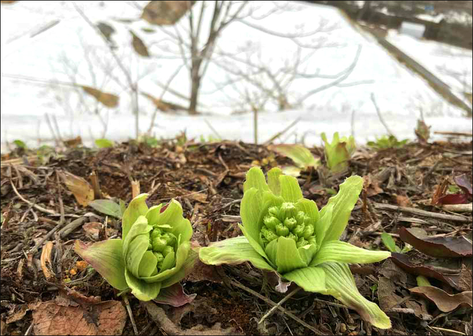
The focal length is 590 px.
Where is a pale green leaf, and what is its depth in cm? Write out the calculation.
Position in the image: (346, 254)
Endpoints: (317, 252), (390, 255)
Size in the image = √((390 − 317)² + (255 − 252)²) = 73 px
True size ≈ 4.5 cm
Depth = focal length × true size ÷ size in the image = 590 × 4.5 ÷ 73 = 36.4 cm
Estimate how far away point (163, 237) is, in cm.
37.5
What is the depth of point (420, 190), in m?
0.557
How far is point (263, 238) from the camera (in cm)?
38.7
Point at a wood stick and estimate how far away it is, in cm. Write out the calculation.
Position in the image: (421, 212)
Endpoints: (374, 204), (471, 220)
Size in the image = √((471 − 374)² + (220 − 204)²) = 98 px
True size ≈ 8.2 cm
Depth = focal length × true size ÷ size in the image = 590 × 8.2 ÷ 98 = 49.4 cm
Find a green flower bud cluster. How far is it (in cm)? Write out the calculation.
Position in the image: (287, 225)
Endpoints: (263, 220), (313, 231)
Size in the image = √((313 − 263)² + (231 − 220)²) = 51 px
True size ≈ 3.3 cm
Depth = focal length × true size ÷ size in the image = 590 × 3.3 ÷ 51 = 38.2 cm
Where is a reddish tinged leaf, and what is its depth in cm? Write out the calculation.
Position in the image: (426, 270)
Endpoints: (391, 257), (458, 282)
Size in the image = √((458 − 391)² + (282 − 257)²) = 72 px
True size ≈ 5.1 cm
Depth = focal length × true size ÷ size in the image = 590 × 5.1 ÷ 72 = 41.8 cm
